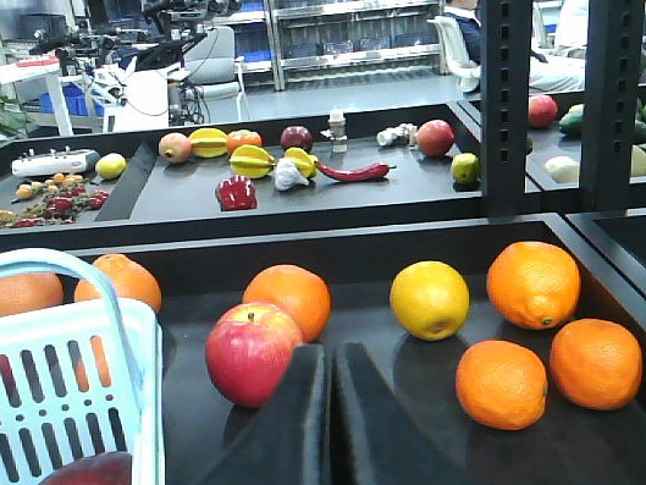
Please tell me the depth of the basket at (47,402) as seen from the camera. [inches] 18.8 in
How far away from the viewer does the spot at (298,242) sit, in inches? 31.4 in
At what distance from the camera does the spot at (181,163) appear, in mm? 1516 mm
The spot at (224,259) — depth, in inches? 31.8 in
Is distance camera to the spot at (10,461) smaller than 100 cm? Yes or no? Yes
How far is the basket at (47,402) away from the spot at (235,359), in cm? 15.4 cm
